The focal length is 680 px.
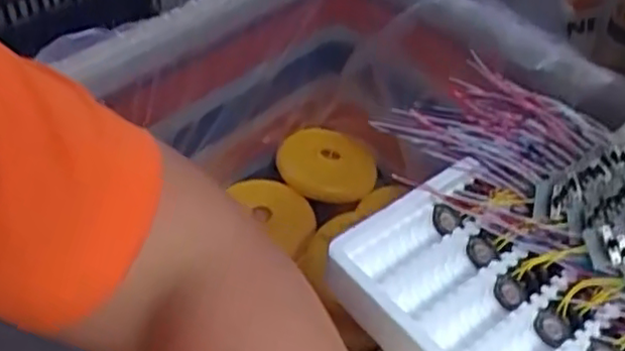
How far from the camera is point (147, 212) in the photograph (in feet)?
0.79

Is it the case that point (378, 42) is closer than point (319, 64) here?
Yes

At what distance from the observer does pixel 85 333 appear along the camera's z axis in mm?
272

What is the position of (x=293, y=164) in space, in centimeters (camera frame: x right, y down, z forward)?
(-3.3, -1.9, 121.6)

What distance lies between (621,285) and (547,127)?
0.14 metres

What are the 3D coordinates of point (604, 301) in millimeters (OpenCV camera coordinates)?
(181, 78, 417)

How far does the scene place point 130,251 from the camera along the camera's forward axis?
0.24m

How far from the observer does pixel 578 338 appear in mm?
405

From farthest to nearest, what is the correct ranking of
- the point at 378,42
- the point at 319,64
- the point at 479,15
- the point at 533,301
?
the point at 319,64 → the point at 378,42 → the point at 479,15 → the point at 533,301

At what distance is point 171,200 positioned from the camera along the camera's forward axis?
0.28 metres

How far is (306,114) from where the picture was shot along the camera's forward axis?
1.16 metres

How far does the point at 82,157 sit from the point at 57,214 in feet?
0.07

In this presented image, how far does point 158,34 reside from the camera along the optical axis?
894 mm

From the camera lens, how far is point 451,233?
0.46 meters

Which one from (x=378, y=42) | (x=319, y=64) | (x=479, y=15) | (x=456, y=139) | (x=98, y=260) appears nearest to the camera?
(x=98, y=260)

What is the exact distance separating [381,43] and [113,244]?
0.92 meters

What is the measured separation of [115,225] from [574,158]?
0.36 meters

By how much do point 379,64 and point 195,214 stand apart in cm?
90.2

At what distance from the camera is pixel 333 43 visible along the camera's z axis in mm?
1177

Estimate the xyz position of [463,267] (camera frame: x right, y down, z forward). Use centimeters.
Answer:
(10.1, 6.2, 45.3)

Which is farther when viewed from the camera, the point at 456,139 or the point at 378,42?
the point at 378,42

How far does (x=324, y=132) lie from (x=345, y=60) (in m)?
0.16
